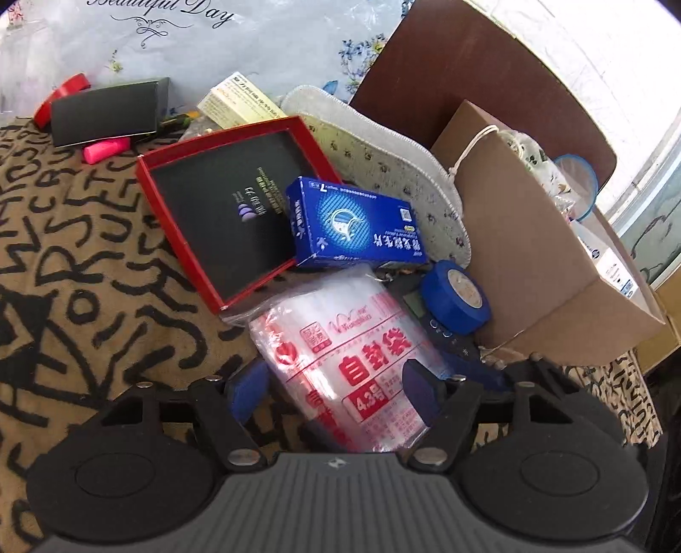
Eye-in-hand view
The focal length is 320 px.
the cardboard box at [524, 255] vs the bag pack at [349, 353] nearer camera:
The bag pack.
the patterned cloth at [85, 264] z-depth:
14.6 cm.
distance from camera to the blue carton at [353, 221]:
20.7 cm.
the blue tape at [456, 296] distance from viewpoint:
20.9 cm.
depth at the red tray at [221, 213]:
18.4 cm.
